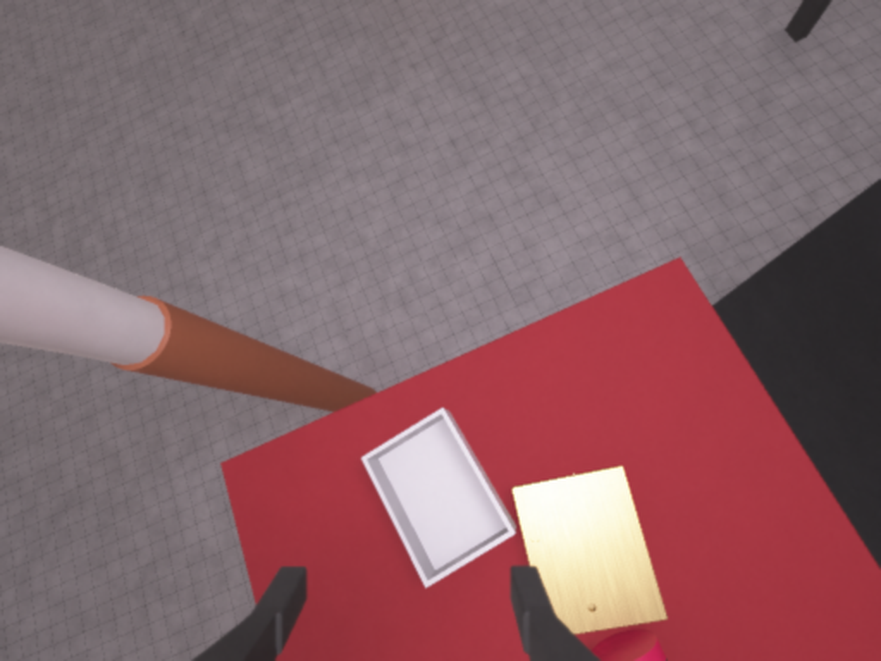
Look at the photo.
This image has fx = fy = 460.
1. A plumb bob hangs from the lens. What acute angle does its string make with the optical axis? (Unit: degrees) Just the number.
17
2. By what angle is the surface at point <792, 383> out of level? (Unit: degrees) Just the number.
90
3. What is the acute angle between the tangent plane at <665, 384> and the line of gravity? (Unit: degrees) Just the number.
90
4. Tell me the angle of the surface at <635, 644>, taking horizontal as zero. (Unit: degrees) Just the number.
90
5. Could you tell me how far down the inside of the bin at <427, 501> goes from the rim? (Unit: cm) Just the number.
4
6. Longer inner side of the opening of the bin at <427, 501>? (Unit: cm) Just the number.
12
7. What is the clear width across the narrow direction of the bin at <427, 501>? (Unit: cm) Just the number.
8
